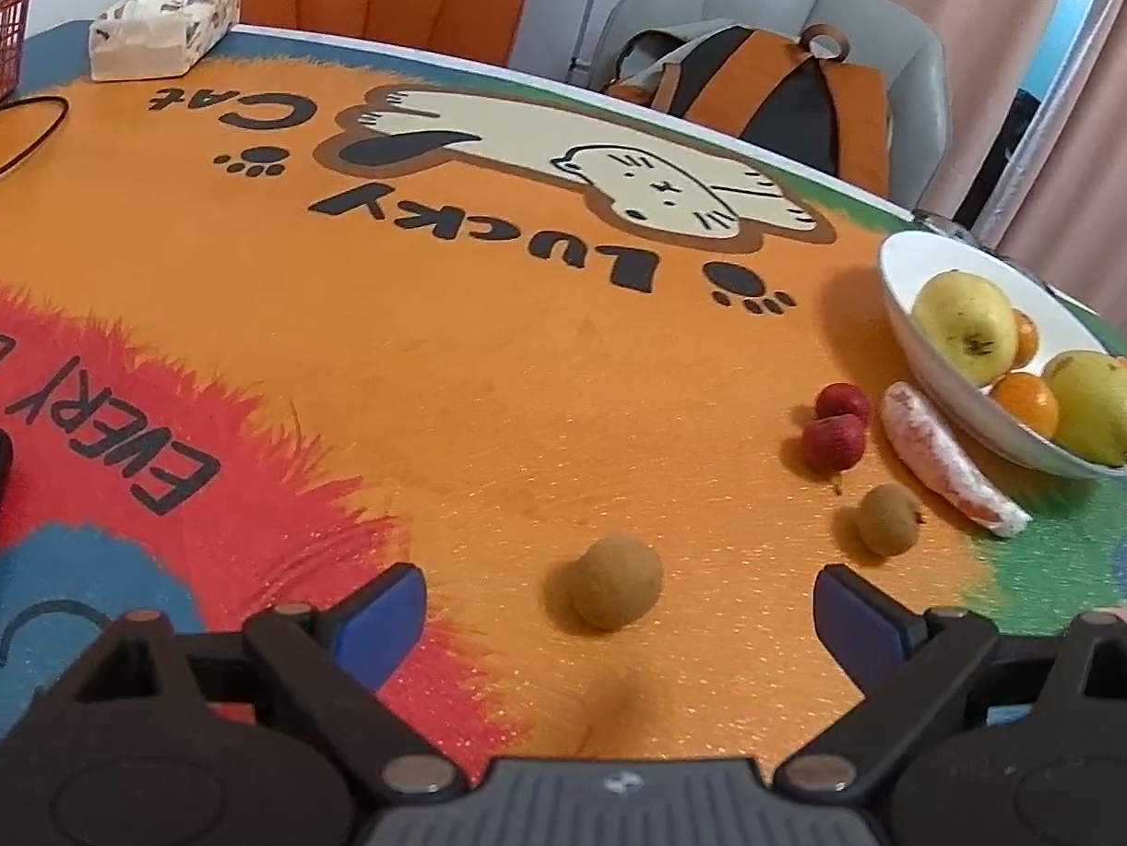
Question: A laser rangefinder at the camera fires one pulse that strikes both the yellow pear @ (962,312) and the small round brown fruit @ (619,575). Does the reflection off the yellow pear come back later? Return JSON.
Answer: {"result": "yes"}

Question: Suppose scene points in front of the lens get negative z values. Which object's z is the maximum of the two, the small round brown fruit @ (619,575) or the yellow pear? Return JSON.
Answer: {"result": "the small round brown fruit"}

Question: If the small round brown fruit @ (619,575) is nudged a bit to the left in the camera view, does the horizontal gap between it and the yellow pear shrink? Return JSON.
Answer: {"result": "no"}

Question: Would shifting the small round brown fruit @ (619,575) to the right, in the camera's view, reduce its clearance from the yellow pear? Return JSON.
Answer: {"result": "yes"}

